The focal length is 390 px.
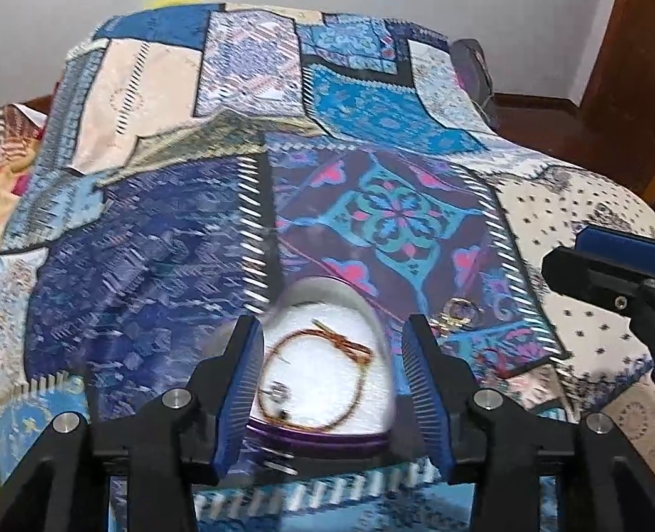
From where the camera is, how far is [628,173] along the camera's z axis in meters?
1.462

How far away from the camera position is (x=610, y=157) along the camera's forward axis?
1.583 metres

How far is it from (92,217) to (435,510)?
331mm

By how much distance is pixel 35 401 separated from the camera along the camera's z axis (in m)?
0.209

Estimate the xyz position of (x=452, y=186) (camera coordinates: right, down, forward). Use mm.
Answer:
(114, -71, 334)

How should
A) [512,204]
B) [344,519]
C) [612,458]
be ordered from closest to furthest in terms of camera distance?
1. [612,458]
2. [344,519]
3. [512,204]

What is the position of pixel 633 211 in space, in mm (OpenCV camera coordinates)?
(344, -52, 331)

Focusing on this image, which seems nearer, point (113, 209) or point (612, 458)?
point (612, 458)

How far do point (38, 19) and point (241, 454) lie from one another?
1587 millimetres

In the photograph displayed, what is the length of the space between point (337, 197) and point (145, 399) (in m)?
0.200

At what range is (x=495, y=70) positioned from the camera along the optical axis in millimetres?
1614

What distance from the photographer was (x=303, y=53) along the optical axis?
1.977 feet

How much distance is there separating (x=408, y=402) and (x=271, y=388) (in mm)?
82

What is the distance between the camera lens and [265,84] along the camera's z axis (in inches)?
21.83

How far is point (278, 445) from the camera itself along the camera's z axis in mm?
183

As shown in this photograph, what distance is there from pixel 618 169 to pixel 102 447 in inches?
86.67

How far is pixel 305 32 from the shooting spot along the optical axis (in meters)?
0.634

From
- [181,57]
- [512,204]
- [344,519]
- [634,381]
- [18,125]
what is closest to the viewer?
[344,519]

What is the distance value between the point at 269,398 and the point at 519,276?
224 millimetres

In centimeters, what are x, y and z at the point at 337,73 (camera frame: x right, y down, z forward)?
(1.6, -33.4, 61.5)

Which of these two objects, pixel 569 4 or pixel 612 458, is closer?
pixel 612 458

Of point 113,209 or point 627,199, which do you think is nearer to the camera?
point 113,209

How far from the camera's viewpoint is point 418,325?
0.114 metres
